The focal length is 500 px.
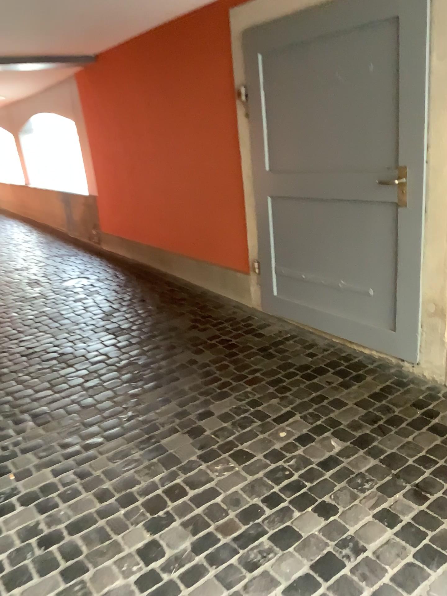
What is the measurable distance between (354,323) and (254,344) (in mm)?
639

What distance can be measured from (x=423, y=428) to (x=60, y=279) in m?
3.74

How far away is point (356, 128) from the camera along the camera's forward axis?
8.52ft

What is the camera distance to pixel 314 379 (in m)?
2.73

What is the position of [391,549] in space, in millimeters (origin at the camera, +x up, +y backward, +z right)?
(-839, -1652, 553)

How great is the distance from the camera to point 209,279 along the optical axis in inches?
166

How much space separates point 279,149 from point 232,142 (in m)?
0.53

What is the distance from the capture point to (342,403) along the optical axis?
250 centimetres

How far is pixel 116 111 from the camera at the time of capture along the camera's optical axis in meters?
4.90

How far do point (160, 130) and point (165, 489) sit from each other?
10.4 feet

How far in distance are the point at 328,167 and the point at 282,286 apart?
36.5 inches

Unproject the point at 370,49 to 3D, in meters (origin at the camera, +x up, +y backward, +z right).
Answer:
(1.20, -2.41, 0.71)

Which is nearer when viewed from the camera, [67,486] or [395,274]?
[67,486]

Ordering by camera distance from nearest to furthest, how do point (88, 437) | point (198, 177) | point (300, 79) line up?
1. point (88, 437)
2. point (300, 79)
3. point (198, 177)

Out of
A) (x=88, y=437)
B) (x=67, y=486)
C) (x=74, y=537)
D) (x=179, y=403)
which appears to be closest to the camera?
(x=74, y=537)

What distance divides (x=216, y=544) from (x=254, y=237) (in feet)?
7.42

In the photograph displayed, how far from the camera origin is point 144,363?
3.07m

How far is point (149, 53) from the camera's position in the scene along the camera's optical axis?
13.4 feet

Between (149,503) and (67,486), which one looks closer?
(149,503)

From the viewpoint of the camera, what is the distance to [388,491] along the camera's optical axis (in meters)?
1.90

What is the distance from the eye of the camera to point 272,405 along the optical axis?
99.5 inches

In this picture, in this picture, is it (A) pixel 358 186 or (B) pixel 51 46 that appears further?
(B) pixel 51 46

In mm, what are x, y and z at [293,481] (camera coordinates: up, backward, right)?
(-742, -1991, 276)
